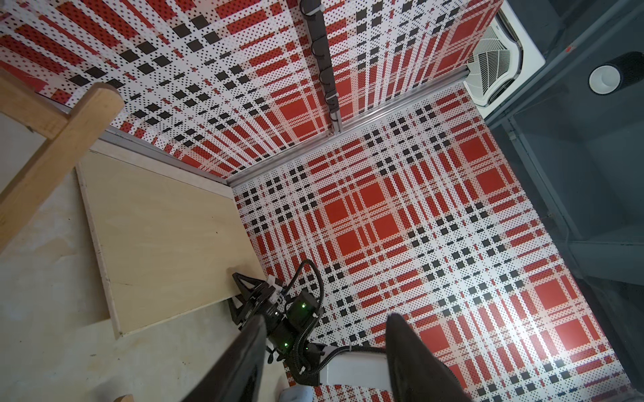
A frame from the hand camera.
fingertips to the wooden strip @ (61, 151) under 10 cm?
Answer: no
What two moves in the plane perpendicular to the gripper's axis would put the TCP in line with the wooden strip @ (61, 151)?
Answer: left by 19.8 cm; up by 4.1 cm
